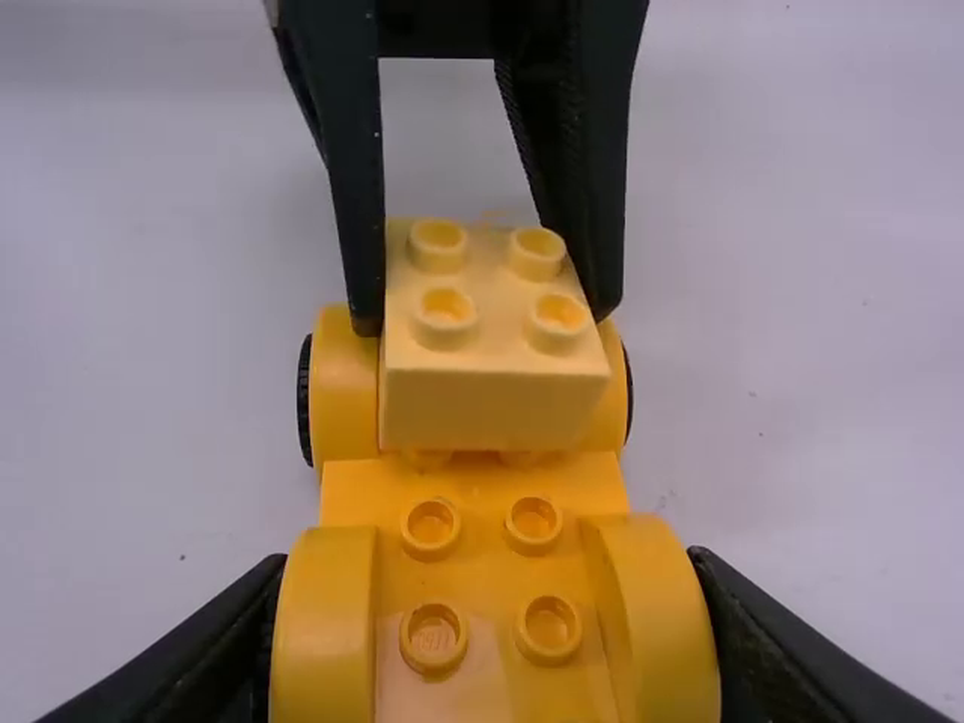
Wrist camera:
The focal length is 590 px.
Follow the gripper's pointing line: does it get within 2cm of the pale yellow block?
No.
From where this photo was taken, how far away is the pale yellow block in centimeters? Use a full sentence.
Measured from the camera, the pale yellow block is 8.4cm away.
